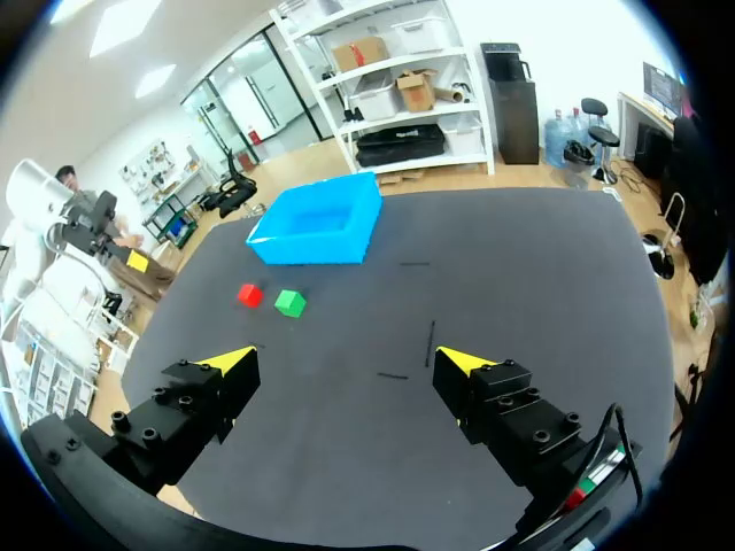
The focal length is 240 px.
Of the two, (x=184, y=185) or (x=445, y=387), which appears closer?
(x=445, y=387)

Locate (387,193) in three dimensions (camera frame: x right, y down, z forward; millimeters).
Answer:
(257, -576, 1822)

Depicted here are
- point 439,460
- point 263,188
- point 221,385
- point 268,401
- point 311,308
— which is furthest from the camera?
point 263,188

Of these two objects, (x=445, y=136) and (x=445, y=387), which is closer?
(x=445, y=387)

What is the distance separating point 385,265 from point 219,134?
190.06 inches

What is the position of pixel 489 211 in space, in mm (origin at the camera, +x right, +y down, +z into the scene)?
(225, -93, 353)

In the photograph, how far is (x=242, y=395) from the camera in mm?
89

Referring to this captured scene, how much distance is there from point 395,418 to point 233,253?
55.7 centimetres

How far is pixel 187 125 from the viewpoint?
341.1 centimetres

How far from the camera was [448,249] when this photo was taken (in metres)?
0.34

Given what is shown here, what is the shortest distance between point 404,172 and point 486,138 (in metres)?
0.72

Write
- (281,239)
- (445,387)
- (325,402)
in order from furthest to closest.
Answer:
(281,239)
(325,402)
(445,387)

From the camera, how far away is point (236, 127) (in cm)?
348.5

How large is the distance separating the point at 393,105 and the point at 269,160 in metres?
3.27

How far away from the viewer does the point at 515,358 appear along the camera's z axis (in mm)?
206

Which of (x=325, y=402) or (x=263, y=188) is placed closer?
(x=325, y=402)

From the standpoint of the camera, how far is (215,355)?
374 mm

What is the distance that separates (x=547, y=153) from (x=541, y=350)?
1.99 m

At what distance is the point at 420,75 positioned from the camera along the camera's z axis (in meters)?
1.11

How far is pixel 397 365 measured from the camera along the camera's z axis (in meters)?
0.26

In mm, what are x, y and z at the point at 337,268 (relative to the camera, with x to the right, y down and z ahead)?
(-29, 1, 403)

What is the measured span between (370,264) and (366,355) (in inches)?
5.81

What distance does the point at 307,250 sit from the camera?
397 millimetres
